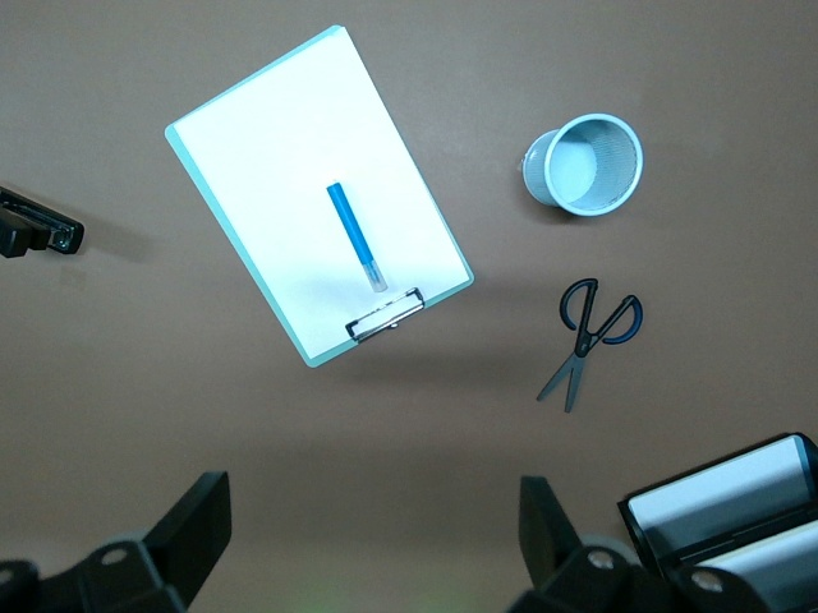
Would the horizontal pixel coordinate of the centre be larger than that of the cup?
no
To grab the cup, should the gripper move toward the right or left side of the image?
right
